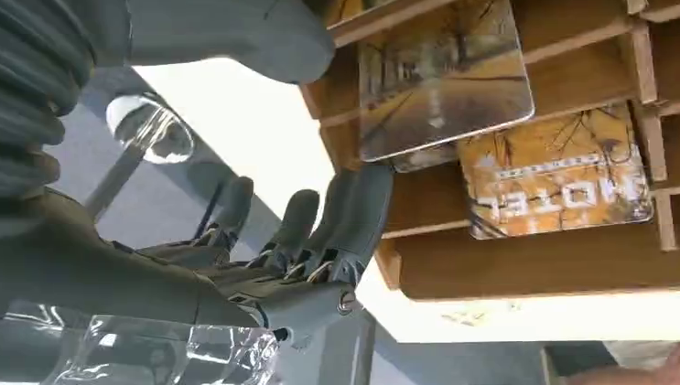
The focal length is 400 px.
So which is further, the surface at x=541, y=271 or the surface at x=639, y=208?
The surface at x=541, y=271
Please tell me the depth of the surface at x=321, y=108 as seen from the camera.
153mm
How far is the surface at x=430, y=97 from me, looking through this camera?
128mm
